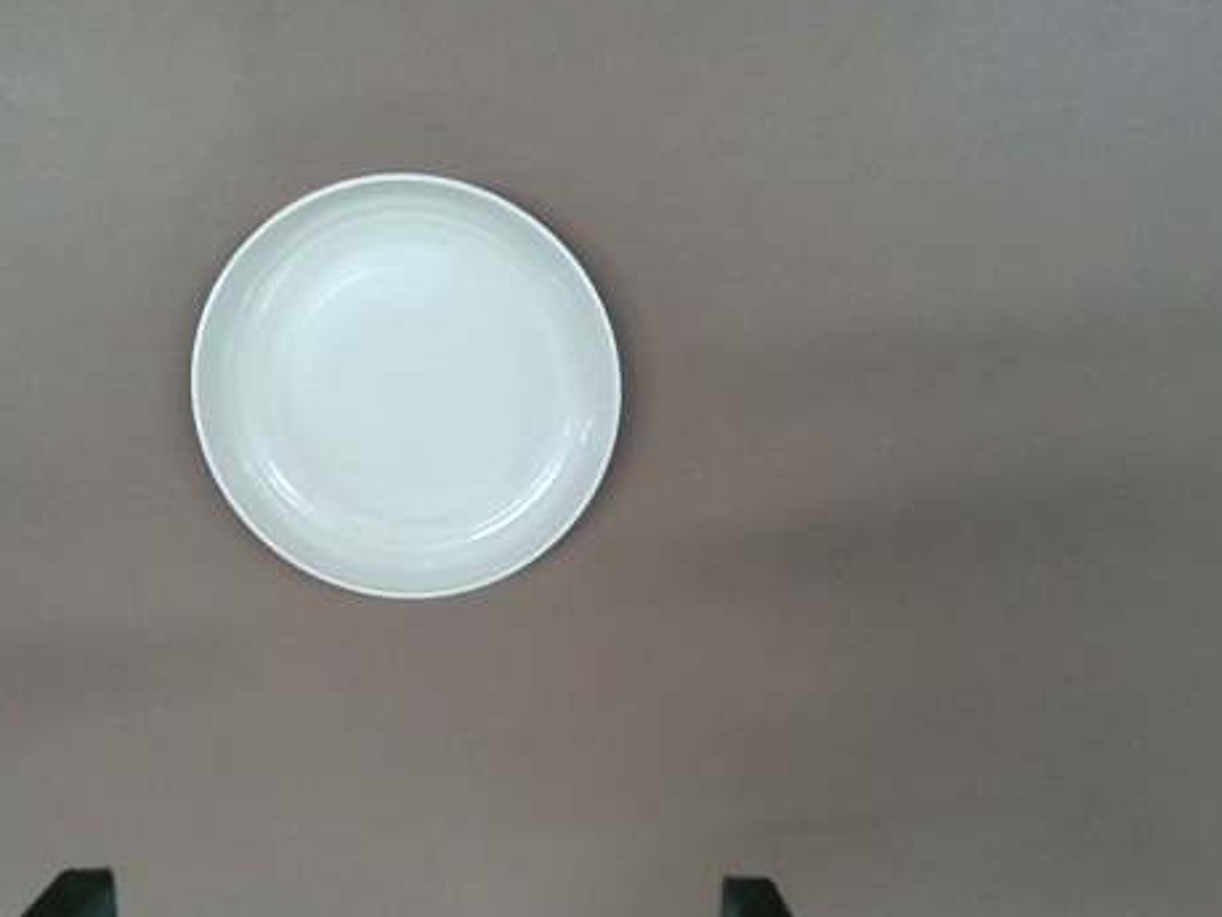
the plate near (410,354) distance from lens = 487 millimetres
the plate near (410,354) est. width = 198 millimetres
